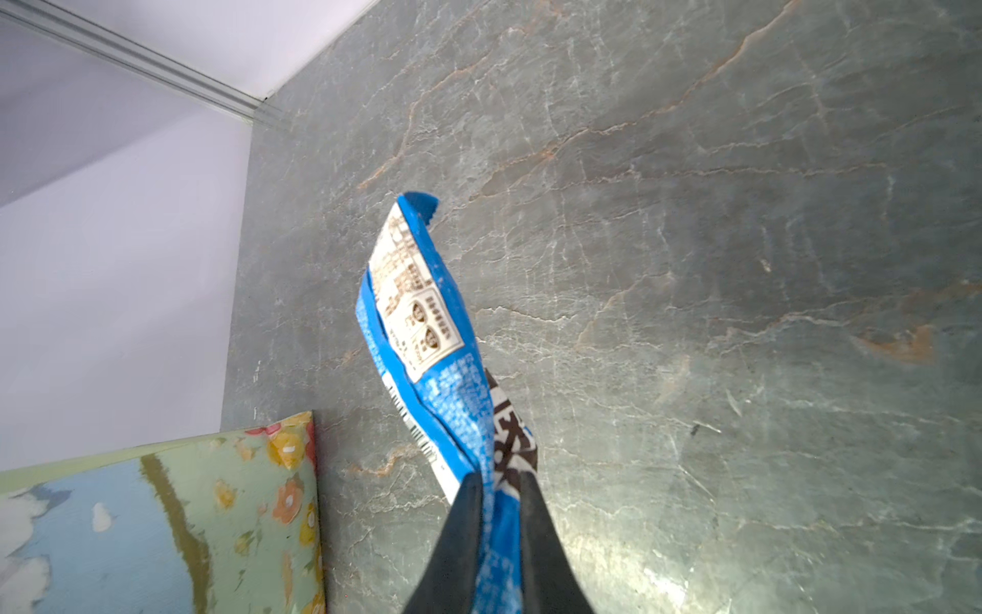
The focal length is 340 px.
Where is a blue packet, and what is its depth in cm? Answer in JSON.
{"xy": [472, 436], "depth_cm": 8.9}
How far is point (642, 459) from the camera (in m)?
0.17
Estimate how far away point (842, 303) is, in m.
0.13
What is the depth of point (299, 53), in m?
0.51
